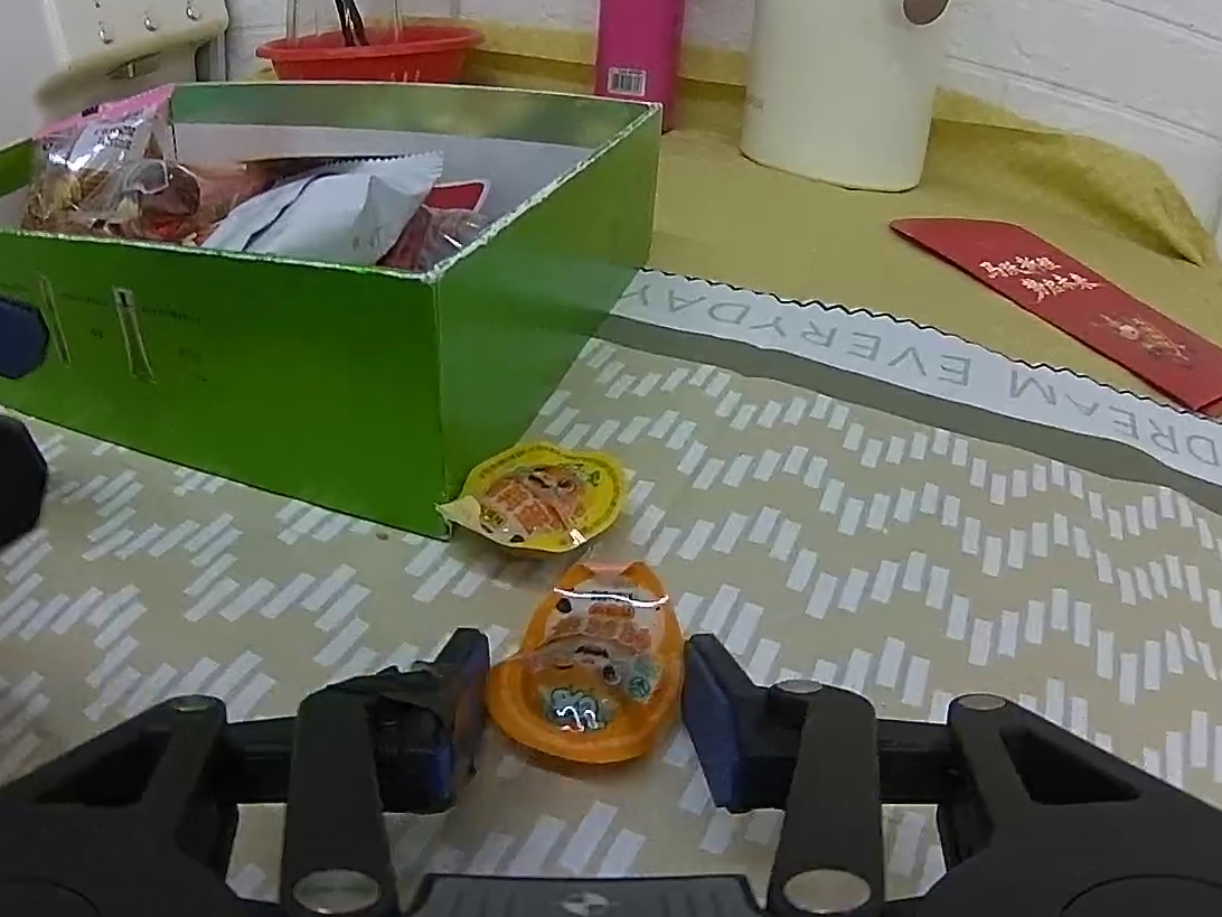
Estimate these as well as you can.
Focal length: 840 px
<question>What does the snack pouch at pixel x=533, y=497 measure across (m)?</question>
<answer>0.037</answer>
<question>Distance between the snack pouch at pixel x=533, y=497 and the green box at pixel x=353, y=391 please
(Unit: m)</question>
<answer>0.048</answer>
